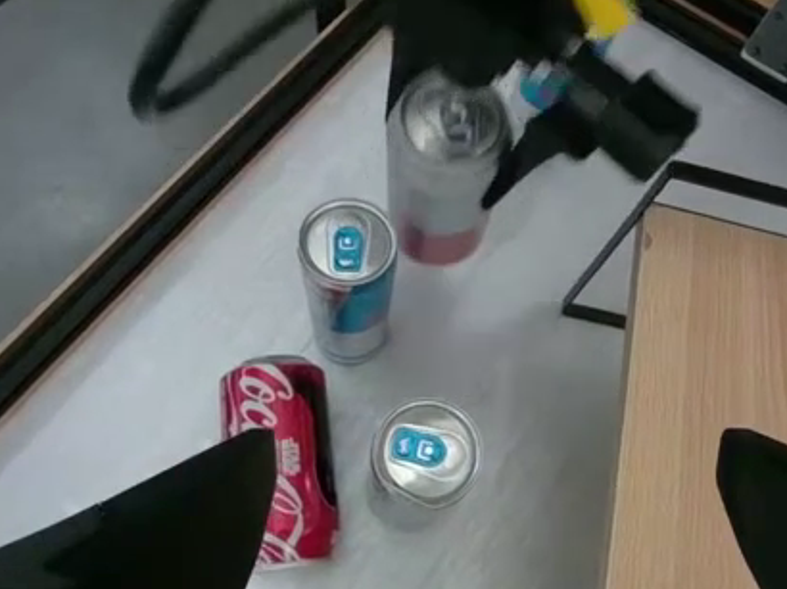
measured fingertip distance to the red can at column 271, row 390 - 27.2cm
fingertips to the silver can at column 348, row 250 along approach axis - 22.3cm
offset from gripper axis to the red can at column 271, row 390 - 10.5cm left, 9.2cm down
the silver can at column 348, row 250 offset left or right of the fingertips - 5.5cm left
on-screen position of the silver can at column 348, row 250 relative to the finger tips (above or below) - above
